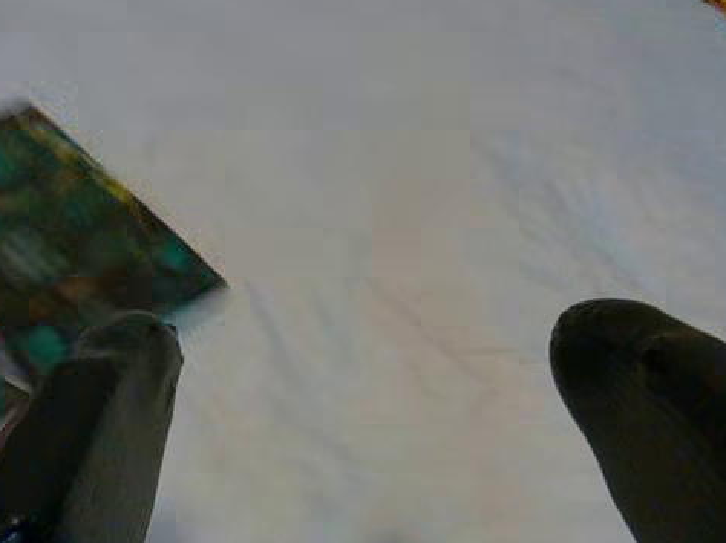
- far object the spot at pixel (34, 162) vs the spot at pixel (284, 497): spot at pixel (34, 162)
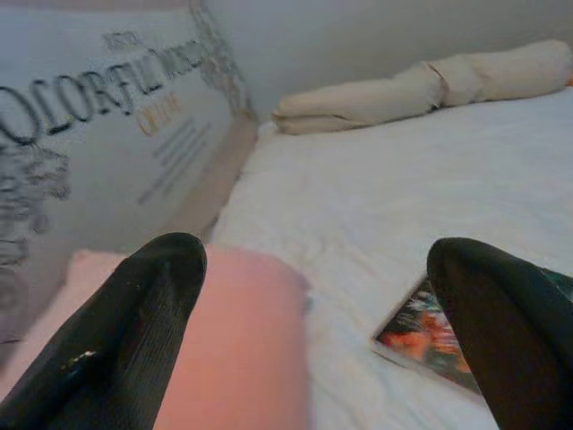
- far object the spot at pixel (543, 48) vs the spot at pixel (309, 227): spot at pixel (543, 48)
